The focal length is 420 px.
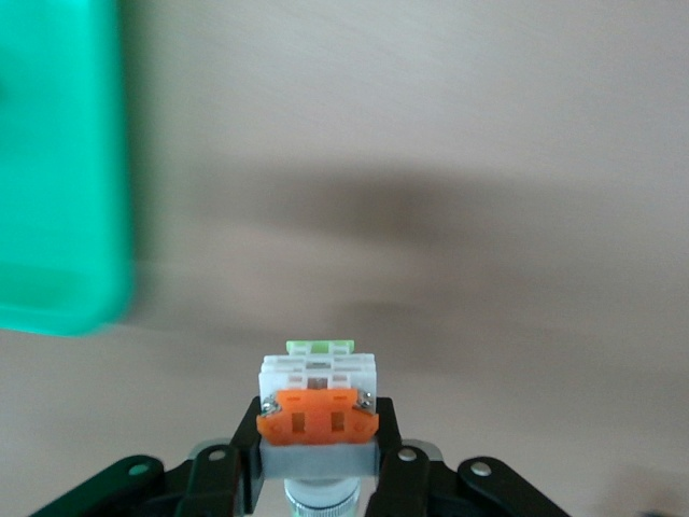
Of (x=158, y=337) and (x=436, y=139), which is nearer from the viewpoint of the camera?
(x=436, y=139)

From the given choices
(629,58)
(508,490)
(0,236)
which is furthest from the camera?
(0,236)

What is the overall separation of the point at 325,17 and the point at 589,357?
0.719 feet

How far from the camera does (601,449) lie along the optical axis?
0.833 feet

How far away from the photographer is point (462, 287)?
0.220m

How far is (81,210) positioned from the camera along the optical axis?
0.214 metres

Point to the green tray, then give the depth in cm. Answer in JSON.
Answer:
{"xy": [66, 194], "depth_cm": 21.2}

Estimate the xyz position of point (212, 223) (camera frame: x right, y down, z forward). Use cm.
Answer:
(-7.0, -2.0, 21.5)

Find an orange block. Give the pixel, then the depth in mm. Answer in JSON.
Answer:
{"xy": [317, 415], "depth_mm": 124}

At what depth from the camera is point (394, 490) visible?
0.314 feet

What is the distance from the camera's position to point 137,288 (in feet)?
0.763

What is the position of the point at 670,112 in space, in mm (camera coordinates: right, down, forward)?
(141, -66, 181)

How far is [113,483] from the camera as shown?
0.333 feet

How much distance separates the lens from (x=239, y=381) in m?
0.253

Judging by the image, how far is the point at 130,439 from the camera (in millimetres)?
279

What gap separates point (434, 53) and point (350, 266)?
107 mm

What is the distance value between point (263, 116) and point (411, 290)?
0.374 feet

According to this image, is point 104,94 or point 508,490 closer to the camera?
point 508,490

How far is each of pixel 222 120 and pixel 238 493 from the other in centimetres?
15.8
